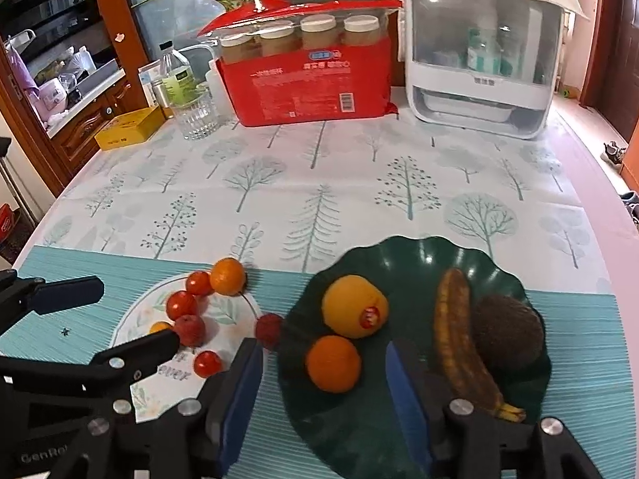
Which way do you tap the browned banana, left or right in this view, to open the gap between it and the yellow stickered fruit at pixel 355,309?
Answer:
right
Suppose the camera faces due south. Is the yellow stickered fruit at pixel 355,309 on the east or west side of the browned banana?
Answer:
east
